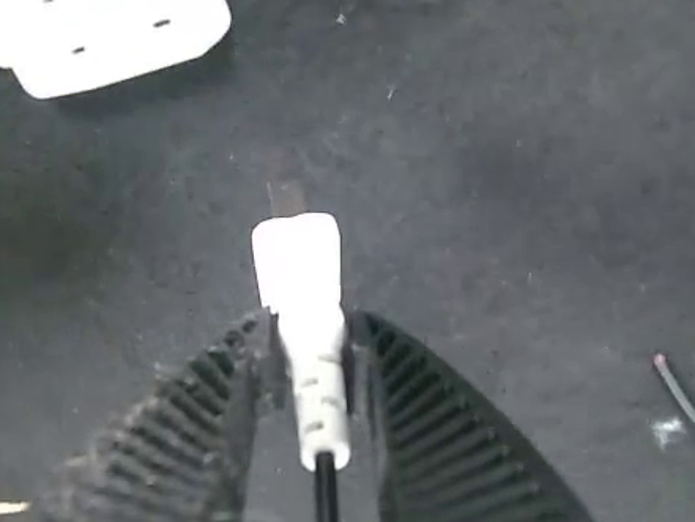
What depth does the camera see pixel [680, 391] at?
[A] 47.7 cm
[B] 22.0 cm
B
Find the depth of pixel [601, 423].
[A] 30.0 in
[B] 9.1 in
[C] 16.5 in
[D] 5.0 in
B
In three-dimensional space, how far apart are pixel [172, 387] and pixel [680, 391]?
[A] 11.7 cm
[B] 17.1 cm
B
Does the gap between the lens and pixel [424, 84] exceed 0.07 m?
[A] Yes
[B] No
A
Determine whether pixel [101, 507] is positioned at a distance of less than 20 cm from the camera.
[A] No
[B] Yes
B
